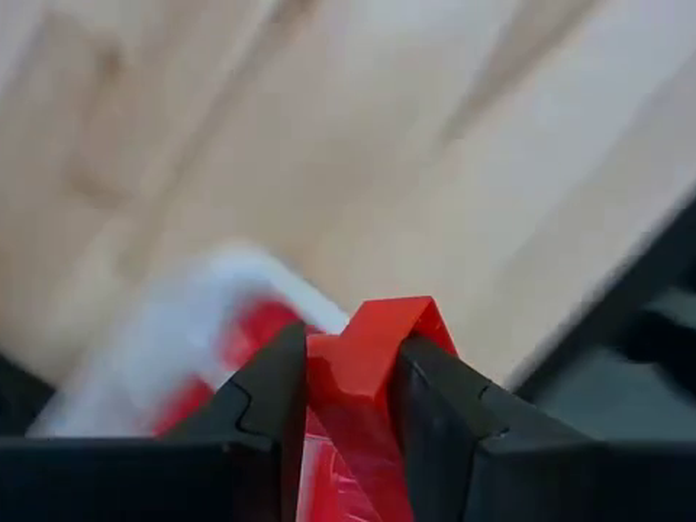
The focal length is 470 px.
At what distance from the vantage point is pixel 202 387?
0.869 feet

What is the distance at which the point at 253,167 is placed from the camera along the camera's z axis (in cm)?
24.1

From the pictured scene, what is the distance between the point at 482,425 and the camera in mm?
64

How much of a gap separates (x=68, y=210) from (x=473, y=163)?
216 mm

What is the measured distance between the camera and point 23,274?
0.246 m

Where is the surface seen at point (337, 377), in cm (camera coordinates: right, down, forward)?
(-0.2, 2.2, 8.9)

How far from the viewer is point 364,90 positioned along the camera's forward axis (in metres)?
0.236

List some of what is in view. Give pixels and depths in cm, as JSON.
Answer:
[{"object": "red block", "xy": [374, 326], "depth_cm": 9.9}, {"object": "white tray", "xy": [195, 313], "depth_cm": 25.7}]

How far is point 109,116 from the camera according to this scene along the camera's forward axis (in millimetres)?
229

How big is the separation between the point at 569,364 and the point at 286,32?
241mm

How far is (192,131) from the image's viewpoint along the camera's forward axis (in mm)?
234

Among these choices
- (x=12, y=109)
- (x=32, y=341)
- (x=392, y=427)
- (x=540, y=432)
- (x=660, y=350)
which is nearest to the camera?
(x=540, y=432)

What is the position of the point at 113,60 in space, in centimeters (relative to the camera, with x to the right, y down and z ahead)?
(-11.6, -9.9, 22.2)

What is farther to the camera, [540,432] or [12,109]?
[12,109]

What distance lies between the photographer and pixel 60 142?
9.05 inches

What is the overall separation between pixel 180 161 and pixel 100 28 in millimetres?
73

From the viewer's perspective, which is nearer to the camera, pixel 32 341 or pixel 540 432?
pixel 540 432

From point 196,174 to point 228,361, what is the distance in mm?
103
